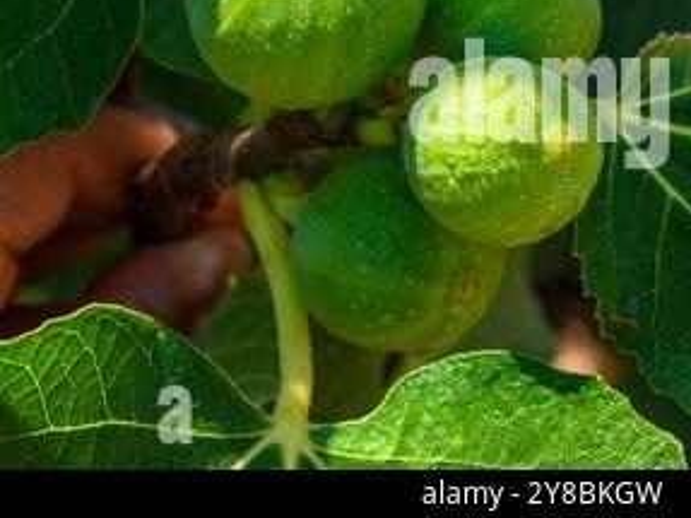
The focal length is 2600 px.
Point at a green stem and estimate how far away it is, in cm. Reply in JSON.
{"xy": [285, 326], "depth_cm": 46.0}
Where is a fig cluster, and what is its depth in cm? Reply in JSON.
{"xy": [352, 46], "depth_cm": 42.6}
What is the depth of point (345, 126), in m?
0.46
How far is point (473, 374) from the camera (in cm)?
44.4
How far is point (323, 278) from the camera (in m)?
0.45
